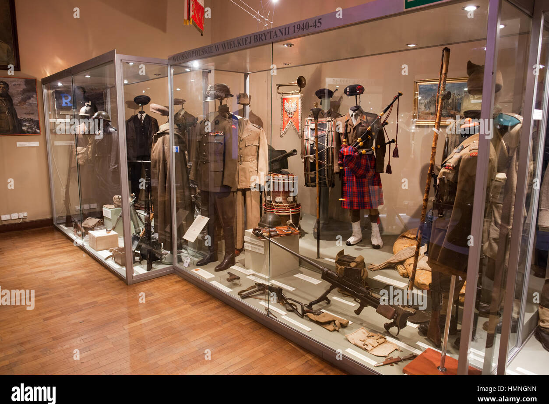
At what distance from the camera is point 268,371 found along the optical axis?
2397 mm

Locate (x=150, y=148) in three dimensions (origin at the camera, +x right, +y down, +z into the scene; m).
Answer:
(-1.31, -0.57, 3.95)

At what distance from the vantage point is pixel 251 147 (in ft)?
12.2

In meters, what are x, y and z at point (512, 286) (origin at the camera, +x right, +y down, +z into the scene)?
(1.26, 0.45, 1.98)

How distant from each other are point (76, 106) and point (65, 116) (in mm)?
542

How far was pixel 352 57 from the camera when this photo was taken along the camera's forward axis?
309 cm

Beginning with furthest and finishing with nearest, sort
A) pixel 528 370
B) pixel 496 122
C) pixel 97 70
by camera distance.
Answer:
pixel 97 70
pixel 528 370
pixel 496 122

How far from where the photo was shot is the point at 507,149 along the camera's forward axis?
1.88m

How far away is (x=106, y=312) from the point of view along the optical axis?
320 cm

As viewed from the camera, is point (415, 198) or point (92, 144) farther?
point (92, 144)

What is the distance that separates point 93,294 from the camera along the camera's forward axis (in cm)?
356

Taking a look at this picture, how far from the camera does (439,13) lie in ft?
6.55

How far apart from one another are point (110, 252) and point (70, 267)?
46cm

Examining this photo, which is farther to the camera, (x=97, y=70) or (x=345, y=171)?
(x=97, y=70)

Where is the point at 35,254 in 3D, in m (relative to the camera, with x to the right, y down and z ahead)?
(-3.01, 0.66, 4.69)

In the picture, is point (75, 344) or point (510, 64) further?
point (75, 344)

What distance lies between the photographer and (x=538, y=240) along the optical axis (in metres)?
2.32

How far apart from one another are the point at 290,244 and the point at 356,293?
2.97 feet

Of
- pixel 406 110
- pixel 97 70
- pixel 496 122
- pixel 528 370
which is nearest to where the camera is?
pixel 496 122

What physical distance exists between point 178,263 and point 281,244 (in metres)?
1.33

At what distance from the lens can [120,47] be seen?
21.5 ft

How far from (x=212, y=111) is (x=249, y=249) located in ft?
4.61

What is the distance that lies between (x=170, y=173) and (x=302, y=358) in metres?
2.30
